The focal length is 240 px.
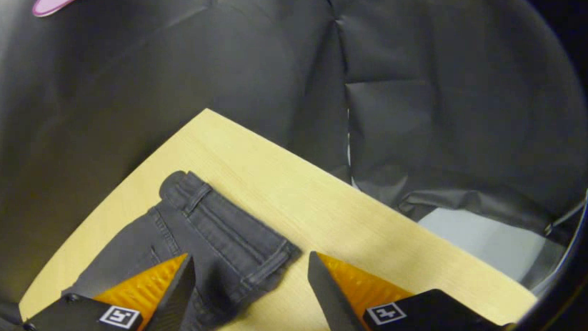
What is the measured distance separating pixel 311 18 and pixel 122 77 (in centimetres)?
42.8

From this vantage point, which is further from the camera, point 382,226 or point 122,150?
point 122,150

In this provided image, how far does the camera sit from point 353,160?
2.757ft

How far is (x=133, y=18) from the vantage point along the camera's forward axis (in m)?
0.236

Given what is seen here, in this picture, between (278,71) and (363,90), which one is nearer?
(278,71)

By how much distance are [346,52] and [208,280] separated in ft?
2.043

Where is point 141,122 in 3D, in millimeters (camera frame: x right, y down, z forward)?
(-264, -87, 333)

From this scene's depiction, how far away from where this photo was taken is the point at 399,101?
23.38 inches

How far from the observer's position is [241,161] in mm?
243

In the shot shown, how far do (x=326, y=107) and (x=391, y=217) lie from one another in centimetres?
48.4

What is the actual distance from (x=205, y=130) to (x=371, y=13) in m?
0.501

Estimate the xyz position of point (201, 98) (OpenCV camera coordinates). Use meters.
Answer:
(-0.166, -0.143, 0.385)

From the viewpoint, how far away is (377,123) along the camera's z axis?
2.221 feet

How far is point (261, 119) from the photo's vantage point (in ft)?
1.568

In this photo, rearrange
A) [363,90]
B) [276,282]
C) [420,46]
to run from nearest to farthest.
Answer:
[276,282]
[420,46]
[363,90]

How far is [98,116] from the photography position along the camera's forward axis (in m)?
0.274

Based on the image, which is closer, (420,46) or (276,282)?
(276,282)

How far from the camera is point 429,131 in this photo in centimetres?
62.7

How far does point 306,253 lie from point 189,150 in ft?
0.755

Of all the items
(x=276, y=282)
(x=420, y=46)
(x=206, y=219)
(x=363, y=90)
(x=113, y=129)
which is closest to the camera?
(x=276, y=282)

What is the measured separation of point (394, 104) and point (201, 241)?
0.630m

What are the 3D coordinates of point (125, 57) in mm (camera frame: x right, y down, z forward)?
(-264, -206, 263)

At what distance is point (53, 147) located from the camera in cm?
22.8
